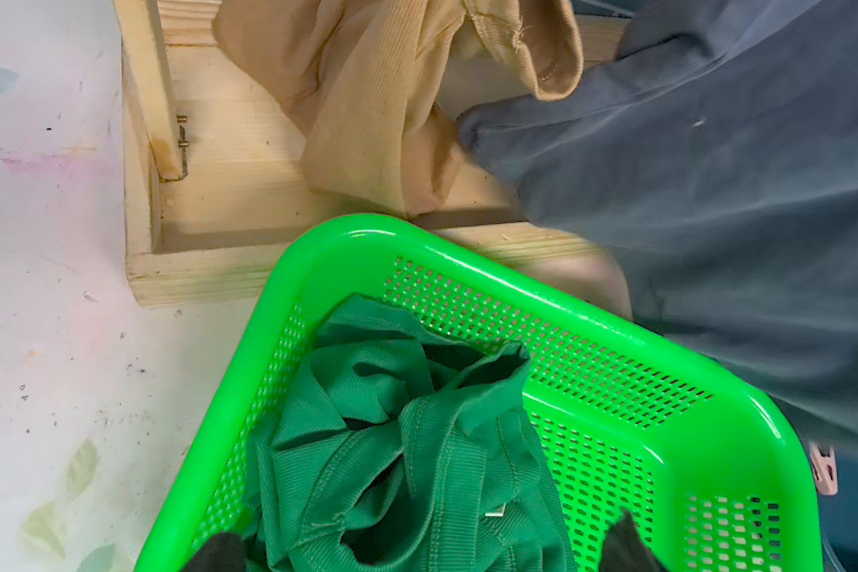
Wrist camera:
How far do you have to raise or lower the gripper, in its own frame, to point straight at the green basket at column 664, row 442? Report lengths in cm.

It's 22.9 cm down in the gripper's frame.

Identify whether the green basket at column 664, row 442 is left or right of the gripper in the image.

I'm going with right.

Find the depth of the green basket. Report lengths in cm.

Depth: 41.0 cm.

